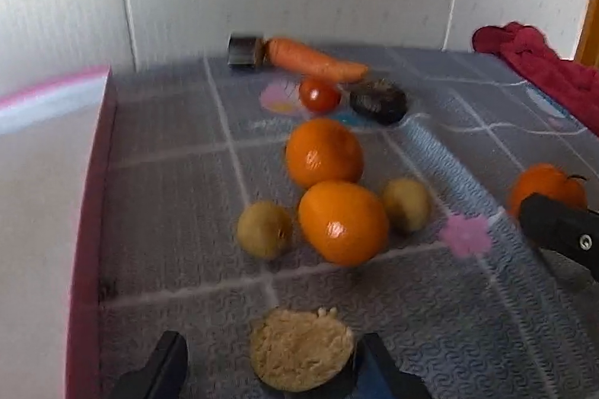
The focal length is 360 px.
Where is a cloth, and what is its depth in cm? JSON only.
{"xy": [557, 80], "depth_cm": 31.6}
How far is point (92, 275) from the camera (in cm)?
14.0
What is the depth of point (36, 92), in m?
0.246
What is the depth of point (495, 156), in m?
0.222
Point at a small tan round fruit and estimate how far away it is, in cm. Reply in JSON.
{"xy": [264, 227], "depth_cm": 14.7}
